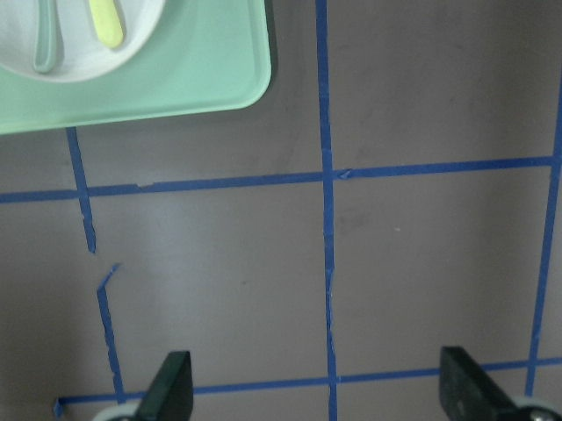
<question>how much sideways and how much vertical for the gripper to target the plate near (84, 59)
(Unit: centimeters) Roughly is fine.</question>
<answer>19 to the left, 17 up</answer>
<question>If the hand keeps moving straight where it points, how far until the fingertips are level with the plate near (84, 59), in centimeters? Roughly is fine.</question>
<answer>22</answer>
